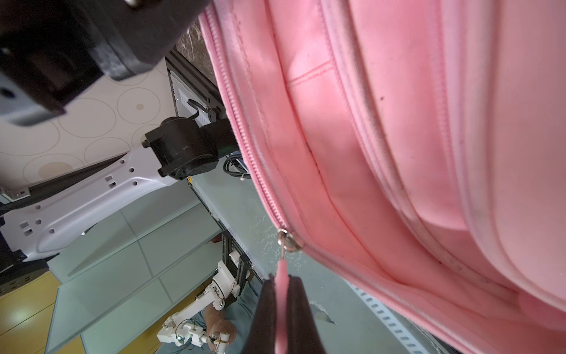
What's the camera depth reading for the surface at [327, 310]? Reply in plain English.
The photo places the surface at [327, 310] at a depth of 44.9 cm.
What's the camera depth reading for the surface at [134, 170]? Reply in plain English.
The photo places the surface at [134, 170] at a depth of 27.5 cm.
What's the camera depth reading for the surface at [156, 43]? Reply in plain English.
The photo places the surface at [156, 43] at a depth of 7.0 cm.
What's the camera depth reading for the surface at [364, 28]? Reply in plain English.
The photo places the surface at [364, 28] at a depth of 6.9 cm.
